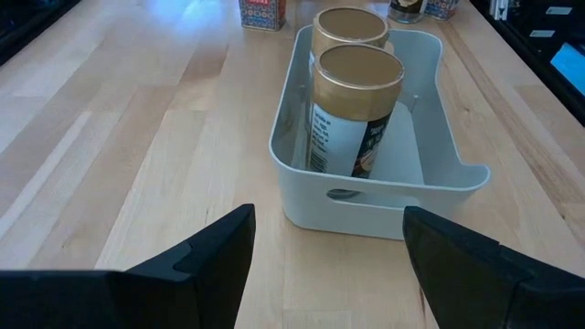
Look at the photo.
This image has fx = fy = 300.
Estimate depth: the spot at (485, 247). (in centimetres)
Close to 7.1 cm.
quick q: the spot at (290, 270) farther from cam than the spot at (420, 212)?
yes
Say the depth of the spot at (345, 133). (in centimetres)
The spot at (345, 133) sits about 19.9 cm away.
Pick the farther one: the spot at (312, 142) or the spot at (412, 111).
The spot at (412, 111) is further away.
